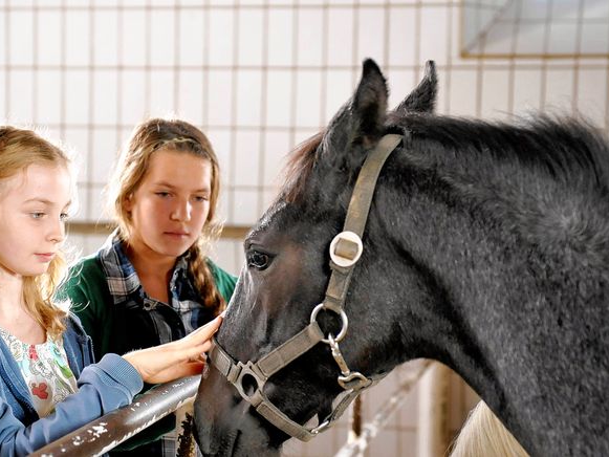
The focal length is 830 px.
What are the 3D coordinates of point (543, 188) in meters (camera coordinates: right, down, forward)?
(0.31, -0.05, 1.09)

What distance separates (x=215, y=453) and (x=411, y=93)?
2.11 feet

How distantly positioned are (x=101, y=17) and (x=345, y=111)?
3.25 meters

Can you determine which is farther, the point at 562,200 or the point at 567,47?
the point at 567,47

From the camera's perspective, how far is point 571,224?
1062 millimetres

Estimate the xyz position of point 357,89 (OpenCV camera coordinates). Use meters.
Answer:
(0.07, -0.18, 1.10)

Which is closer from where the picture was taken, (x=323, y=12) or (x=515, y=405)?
(x=515, y=405)

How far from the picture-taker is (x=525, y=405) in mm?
1067

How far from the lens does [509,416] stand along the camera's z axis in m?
1.10

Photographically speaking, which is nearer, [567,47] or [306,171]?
[306,171]

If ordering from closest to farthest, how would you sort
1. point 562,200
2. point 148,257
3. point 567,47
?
1. point 562,200
2. point 148,257
3. point 567,47

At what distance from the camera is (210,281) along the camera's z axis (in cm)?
189

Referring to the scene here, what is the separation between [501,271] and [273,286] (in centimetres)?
33

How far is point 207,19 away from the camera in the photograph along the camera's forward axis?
3.98 metres

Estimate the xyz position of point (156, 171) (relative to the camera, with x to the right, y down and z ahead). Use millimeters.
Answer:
(-330, -128, 1852)

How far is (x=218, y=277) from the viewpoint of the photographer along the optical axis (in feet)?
6.55

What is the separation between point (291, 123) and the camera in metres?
3.94

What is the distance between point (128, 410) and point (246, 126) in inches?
115

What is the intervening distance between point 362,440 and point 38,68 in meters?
2.67

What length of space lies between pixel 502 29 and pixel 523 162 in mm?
2888

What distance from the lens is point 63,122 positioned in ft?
13.5

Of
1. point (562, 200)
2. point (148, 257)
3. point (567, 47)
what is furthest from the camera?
point (567, 47)

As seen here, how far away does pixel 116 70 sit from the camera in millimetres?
4075
